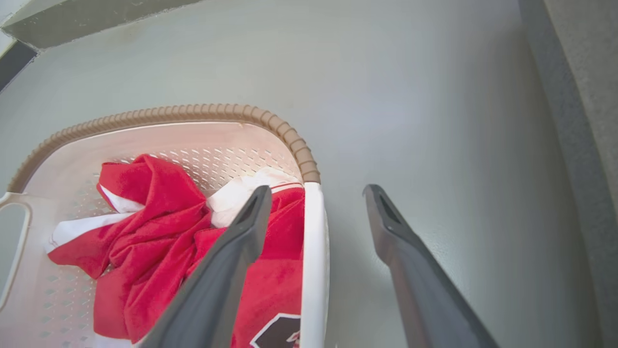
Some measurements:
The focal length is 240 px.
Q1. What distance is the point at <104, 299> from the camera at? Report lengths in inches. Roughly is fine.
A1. 9 in

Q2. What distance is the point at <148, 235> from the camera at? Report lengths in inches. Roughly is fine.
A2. 9 in

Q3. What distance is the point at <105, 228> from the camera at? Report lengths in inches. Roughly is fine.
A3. 9 in

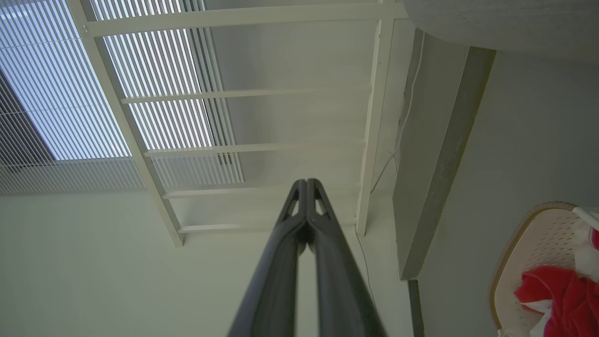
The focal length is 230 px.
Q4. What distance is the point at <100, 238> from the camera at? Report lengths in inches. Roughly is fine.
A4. 43 in

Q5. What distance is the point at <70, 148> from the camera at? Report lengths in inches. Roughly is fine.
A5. 43 in

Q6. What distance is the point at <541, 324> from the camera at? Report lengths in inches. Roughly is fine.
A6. 14 in

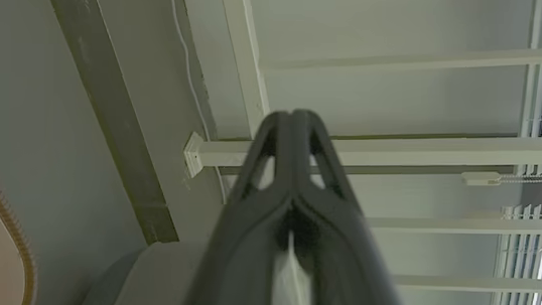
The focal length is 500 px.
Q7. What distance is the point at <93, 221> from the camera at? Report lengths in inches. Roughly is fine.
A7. 33 in

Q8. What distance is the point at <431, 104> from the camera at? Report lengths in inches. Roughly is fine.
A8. 40 in

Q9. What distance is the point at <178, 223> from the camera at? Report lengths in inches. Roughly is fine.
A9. 39 in

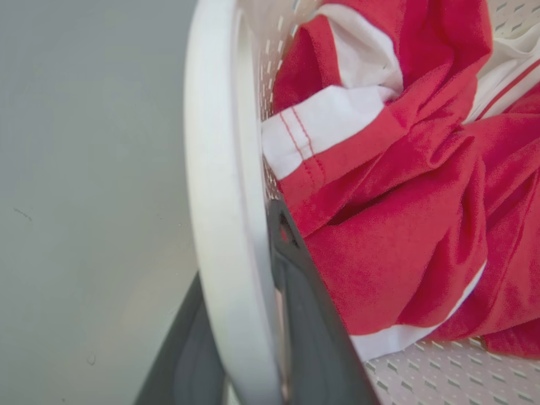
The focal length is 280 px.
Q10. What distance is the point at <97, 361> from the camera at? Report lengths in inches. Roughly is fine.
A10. 8 in

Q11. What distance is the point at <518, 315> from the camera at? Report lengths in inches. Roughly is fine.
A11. 5 in

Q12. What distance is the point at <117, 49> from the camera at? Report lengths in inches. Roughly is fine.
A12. 8 in

